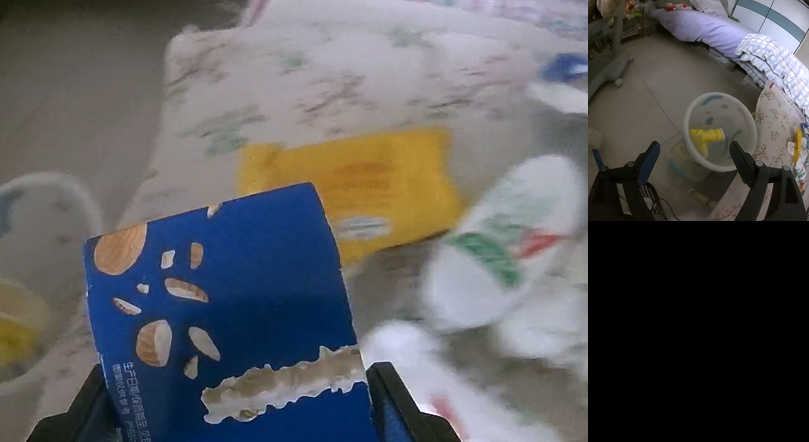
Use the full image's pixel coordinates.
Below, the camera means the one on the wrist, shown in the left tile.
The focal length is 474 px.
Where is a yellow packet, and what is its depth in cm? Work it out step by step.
Location: (357, 179)
Endpoints: (345, 138), (357, 262)
Apparent size = sqrt((357 - 345)^2 + (262 - 138)^2) = 125 px
Physical size ≈ 6.0 cm
Depth = focal length * physical size / apparent size = 474 * 6.0 / 125 = 22.8 cm
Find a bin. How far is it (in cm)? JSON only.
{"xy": [7, 205], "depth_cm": 38.3}
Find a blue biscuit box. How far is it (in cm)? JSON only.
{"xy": [237, 376], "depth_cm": 8.8}
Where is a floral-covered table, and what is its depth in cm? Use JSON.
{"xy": [306, 72], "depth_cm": 31.0}
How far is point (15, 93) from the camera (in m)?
1.053
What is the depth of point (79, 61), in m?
1.008
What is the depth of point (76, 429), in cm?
7.4
